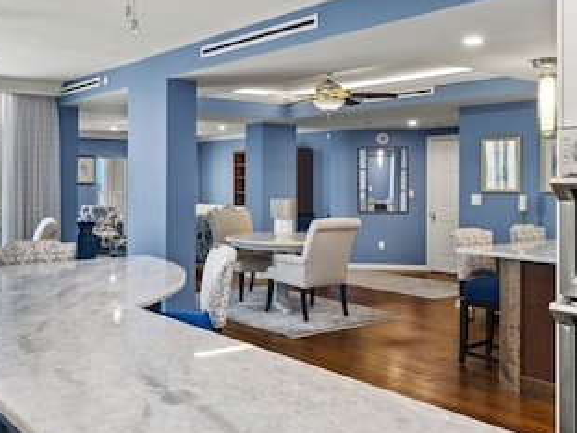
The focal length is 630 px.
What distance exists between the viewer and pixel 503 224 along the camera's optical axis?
777 cm

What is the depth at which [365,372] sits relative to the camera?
4.47m

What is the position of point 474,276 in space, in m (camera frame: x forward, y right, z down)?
(4.90, 1.38, 0.45)

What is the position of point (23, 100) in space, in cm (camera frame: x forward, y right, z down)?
(672, -293, -127)

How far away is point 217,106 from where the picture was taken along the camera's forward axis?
26.2 ft

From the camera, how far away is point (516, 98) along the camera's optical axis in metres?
7.15

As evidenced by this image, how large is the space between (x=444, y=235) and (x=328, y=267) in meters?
4.21

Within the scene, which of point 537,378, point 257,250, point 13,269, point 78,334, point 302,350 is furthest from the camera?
point 257,250

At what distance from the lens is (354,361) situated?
474 cm

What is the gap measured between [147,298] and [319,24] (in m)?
2.26

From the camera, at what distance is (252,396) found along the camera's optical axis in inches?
52.8

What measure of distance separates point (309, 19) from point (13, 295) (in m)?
2.49

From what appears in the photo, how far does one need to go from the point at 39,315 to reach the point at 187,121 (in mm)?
3566

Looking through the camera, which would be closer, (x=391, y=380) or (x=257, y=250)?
(x=391, y=380)

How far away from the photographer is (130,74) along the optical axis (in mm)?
5776

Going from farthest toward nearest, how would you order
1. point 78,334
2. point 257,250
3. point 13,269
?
1. point 257,250
2. point 13,269
3. point 78,334

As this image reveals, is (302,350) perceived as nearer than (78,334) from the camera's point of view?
No

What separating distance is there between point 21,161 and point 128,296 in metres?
4.94

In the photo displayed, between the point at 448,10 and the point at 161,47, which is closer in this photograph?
the point at 448,10

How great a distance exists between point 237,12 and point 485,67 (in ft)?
6.97

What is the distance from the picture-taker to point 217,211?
7825mm

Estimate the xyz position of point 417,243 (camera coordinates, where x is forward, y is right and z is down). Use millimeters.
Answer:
(10202, 1998, 417)

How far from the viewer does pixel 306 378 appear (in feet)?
4.87
